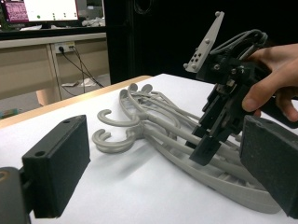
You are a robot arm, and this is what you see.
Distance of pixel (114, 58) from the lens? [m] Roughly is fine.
1.46m
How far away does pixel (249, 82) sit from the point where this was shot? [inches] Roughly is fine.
9in
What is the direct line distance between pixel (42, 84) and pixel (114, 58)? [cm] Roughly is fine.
61cm
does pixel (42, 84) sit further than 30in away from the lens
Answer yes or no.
Yes
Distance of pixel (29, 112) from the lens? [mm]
520mm
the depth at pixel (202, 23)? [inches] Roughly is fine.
42in
